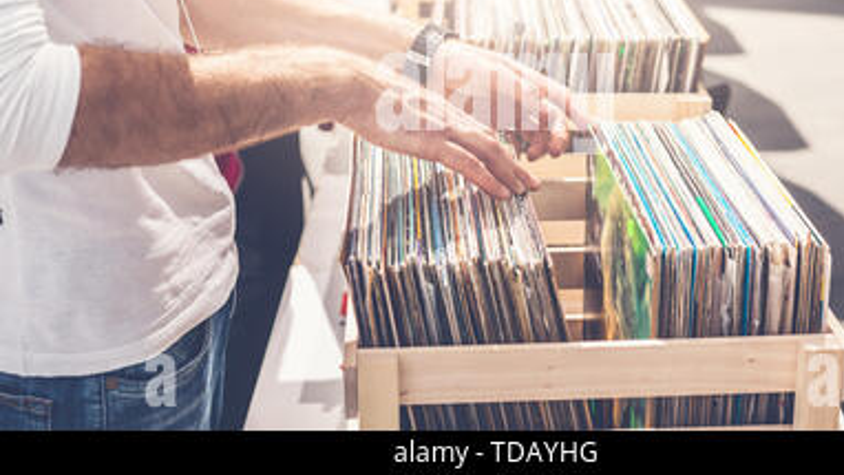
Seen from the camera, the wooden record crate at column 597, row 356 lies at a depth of 148 cm.
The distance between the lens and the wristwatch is 174 cm.
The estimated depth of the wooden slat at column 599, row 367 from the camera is 148 cm.
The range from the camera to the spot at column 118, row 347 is 157 cm.
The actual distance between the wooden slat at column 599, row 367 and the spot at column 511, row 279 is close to 11 cm.
